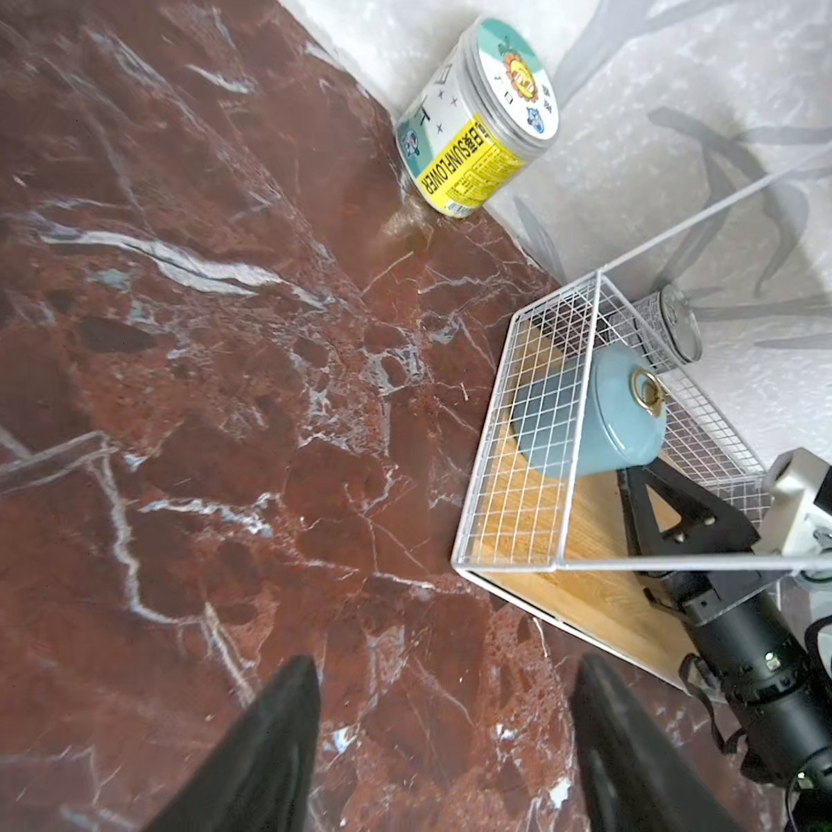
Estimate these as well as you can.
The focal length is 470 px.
[INFO] distance, fingertips to the small blue canister seen at (626,394): 0.22 m
[INFO] sideways and up-down end effector shift to the metal can seen at (478,123): 0.02 m to the right; 0.11 m up
[INFO] the metal can seen at (478,123) approach depth from the jaw tips: 0.27 m
